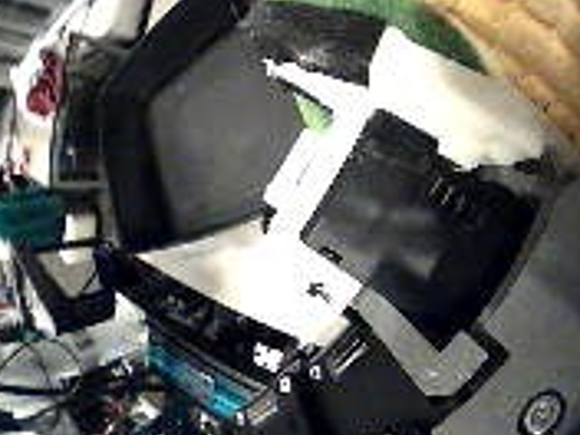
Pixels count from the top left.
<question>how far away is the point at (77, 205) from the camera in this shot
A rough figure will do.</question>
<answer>The distance from the camera to the point at (77, 205) is 168 centimeters.</answer>
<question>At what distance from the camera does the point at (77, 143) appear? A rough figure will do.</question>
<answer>The depth of the point at (77, 143) is 191 centimeters.</answer>
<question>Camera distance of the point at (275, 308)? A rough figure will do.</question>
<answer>The distance between the lens and the point at (275, 308) is 44 centimeters.</answer>
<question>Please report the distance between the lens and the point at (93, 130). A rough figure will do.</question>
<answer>The distance between the lens and the point at (93, 130) is 175 centimeters.</answer>
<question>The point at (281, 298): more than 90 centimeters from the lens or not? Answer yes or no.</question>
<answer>no</answer>
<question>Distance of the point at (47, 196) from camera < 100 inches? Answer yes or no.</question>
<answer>yes</answer>
